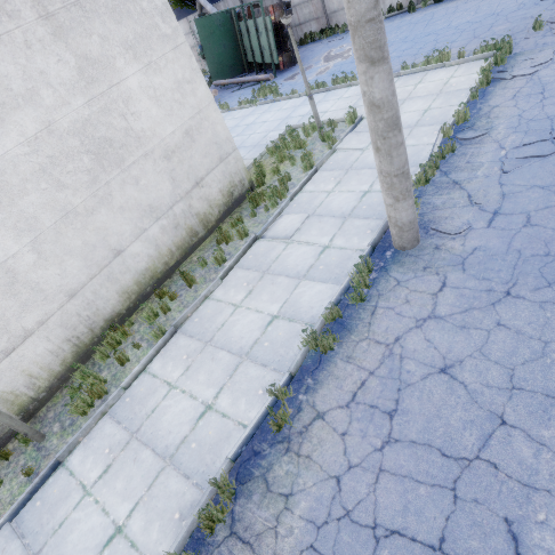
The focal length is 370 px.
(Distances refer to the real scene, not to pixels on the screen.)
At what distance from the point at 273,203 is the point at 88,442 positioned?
22.4 feet

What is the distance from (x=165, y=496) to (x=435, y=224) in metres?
6.48

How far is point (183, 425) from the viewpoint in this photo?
5781 millimetres

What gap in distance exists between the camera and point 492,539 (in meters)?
3.34

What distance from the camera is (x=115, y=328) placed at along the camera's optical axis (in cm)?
849

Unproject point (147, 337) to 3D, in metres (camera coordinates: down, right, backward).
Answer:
(1.25, -2.66, -7.49)

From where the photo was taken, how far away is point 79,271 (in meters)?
7.75

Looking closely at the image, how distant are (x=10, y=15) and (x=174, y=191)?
13.2 ft

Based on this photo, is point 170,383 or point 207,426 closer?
point 207,426

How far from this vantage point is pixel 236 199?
1078 cm

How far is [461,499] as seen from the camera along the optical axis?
3672mm

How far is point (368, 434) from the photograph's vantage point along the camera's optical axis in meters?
4.55

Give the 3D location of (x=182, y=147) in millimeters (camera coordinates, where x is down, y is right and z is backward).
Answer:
(-3143, -2331, -9227)

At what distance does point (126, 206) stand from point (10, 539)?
6342mm

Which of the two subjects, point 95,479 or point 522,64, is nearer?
point 95,479

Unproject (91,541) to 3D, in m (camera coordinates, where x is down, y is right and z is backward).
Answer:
(3.69, -2.59, -4.90)

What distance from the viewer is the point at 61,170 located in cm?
729

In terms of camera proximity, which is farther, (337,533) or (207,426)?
(207,426)

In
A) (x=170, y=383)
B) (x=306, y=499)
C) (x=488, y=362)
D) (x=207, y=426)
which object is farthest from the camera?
(x=170, y=383)

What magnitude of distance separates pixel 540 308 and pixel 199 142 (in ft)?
27.0

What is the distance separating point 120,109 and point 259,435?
23.5ft

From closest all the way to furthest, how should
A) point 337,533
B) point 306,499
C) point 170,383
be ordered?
point 337,533, point 306,499, point 170,383

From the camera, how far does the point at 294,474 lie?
4.53 meters
